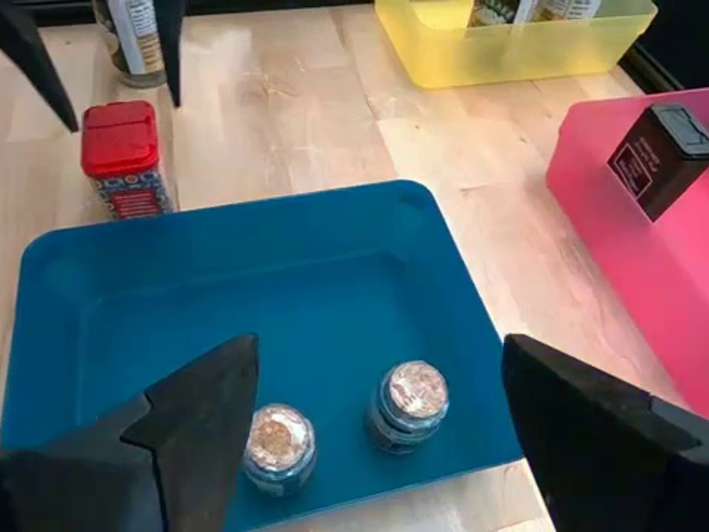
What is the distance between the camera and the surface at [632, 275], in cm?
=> Looks like 35.3 centimeters.
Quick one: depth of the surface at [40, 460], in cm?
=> It's 3.7 centimeters away.
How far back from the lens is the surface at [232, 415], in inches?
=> Depth: 3.3 inches.
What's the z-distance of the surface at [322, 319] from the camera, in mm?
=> Roughly 337 millimeters from the viewpoint.
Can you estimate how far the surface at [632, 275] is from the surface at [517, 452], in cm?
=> Just about 17.7 centimeters.
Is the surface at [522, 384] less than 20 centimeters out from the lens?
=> yes
